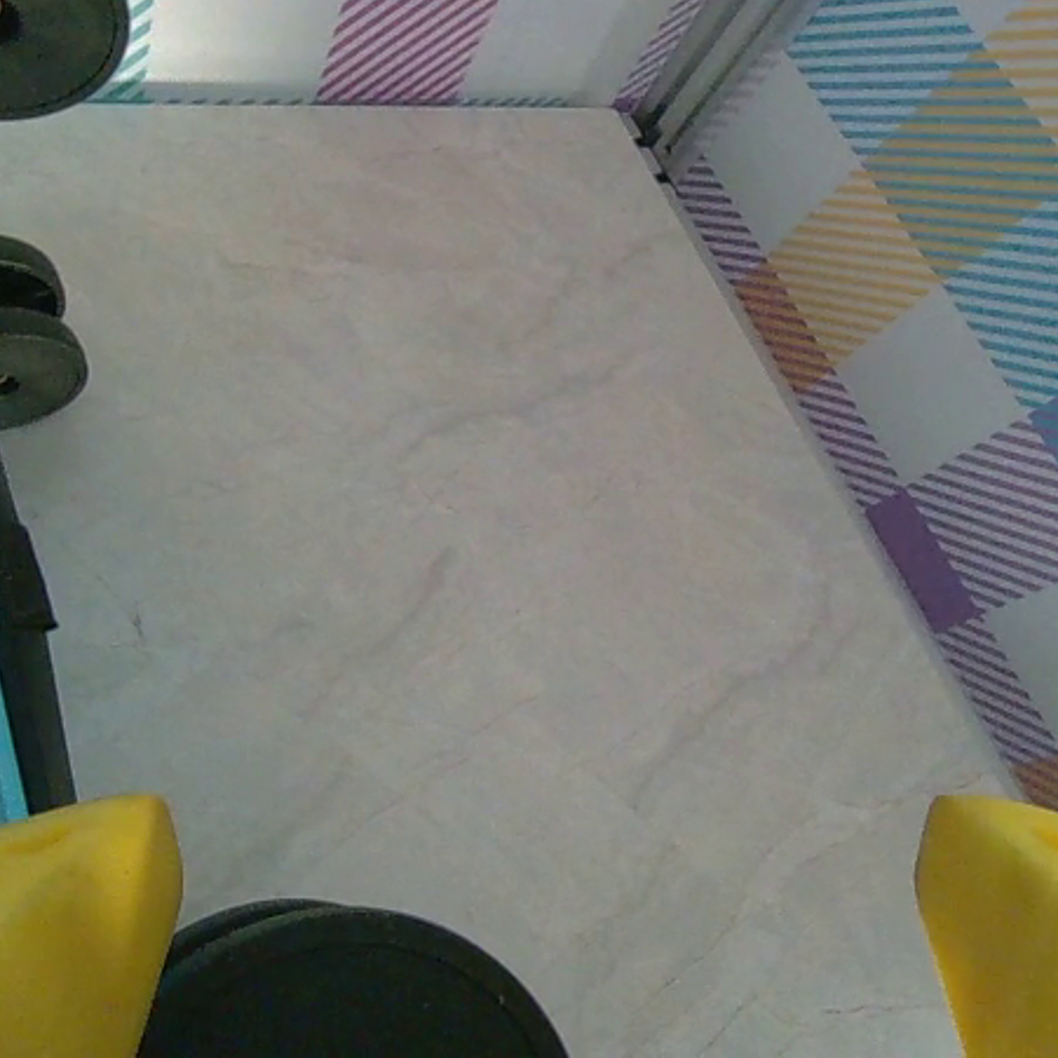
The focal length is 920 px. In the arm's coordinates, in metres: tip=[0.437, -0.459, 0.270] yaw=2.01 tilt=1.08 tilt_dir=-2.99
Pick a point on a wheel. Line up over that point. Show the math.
Wheel: pixel (29, 355)
Spot straight below the gripper: (173, 996)
Offset right in the picture ≈ -0.087 m
Offset up in the picture ≈ 0.178 m
Picture right, in the arm's axes = (cos(yaw), sin(yaw)) = (cos(2.01), sin(2.01)) = (-0.425, 0.905)
Picture up, in the arm's axes = (-sin(yaw), cos(yaw)) = (-0.905, -0.425)
Move = offset right × picture right + offset up × picture up = -0.087 × (-0.425, 0.905) + 0.178 × (-0.905, -0.425) = (-0.124, -0.154) m
Goal = tip + move = (0.437, -0.459) + (-0.124, -0.154) = (0.313, -0.613) m
Length of the move = √((-0.124)² + (-0.154)²) = 0.198 m
Lined up to begin with (within 0.02 m)? 0.198 ≥ 0.02, so no
